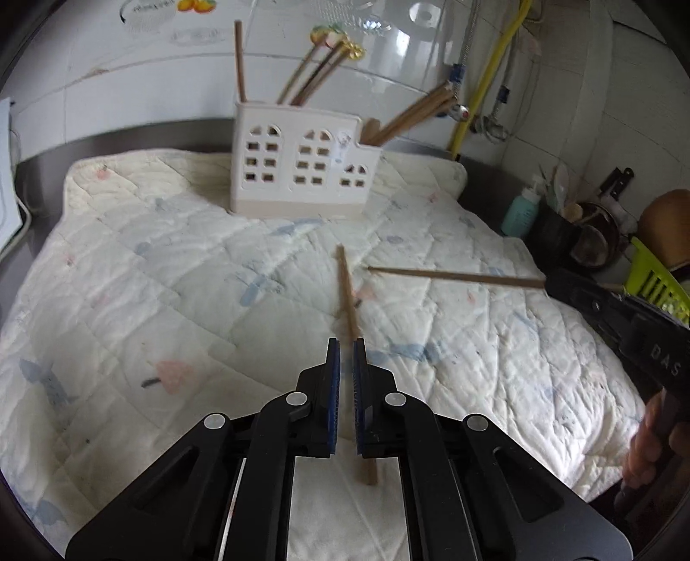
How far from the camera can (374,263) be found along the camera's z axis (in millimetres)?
294

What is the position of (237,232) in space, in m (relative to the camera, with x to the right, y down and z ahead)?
(-0.127, -0.053, 0.284)

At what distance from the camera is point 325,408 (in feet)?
0.248

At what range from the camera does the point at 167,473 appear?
0.135 ft

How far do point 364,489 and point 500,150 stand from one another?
0.755 m

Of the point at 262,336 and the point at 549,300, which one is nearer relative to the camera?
the point at 262,336

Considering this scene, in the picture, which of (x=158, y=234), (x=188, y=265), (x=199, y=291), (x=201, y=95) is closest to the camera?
(x=199, y=291)

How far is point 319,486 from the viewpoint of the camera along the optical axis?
0.369 ft

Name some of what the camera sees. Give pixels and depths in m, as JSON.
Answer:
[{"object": "quilted mat", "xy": [172, 280], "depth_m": 0.201}]

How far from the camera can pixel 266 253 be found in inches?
10.37

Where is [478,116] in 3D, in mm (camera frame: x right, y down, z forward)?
(293, -364, 460)

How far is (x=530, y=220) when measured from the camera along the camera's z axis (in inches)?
18.80

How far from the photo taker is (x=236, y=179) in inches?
11.30

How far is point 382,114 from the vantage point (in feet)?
1.387

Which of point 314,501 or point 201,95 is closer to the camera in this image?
point 314,501

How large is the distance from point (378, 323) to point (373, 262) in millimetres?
91

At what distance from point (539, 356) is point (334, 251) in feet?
0.851

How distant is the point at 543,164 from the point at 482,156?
0.538ft
